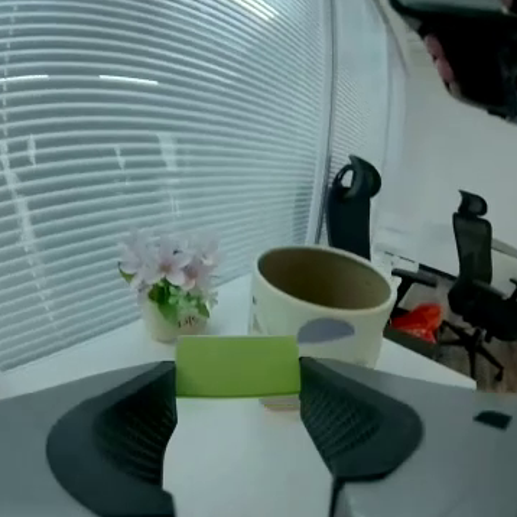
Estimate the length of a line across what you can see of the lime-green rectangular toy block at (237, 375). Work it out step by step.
True size ≈ 2.2 cm
Opposite edges: (237, 335), (237, 397)
Size in pixels = 397 - 335 = 62 px
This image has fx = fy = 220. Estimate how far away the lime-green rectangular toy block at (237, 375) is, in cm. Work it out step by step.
Distance from the camera = focal length * true size / size in pixels = 220 * 2.2 / 62 = 7.8 cm
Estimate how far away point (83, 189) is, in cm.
30.3
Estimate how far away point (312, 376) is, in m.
0.06
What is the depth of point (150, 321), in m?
0.37
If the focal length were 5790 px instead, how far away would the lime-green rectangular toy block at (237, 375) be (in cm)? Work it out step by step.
Distance from the camera = focal length * true size / size in pixels = 5790 * 2.2 / 62 = 205.5 cm
